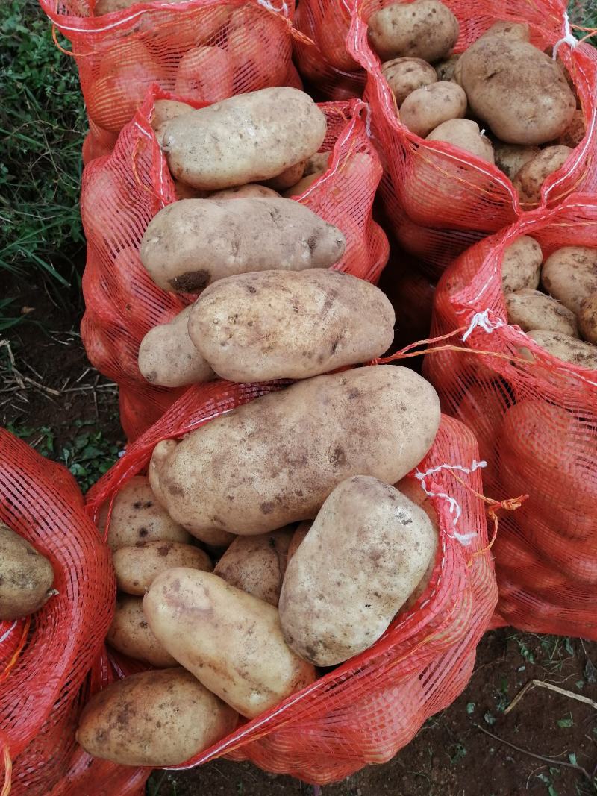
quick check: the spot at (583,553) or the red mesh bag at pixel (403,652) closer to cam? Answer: The red mesh bag at pixel (403,652) is nearer.
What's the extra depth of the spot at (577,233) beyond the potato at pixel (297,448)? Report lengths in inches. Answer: Around 5.4 inches, I think.
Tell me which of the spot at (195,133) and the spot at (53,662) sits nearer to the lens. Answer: Closer: the spot at (53,662)
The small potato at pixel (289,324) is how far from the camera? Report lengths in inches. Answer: It's roughly 26.1 inches from the lens.
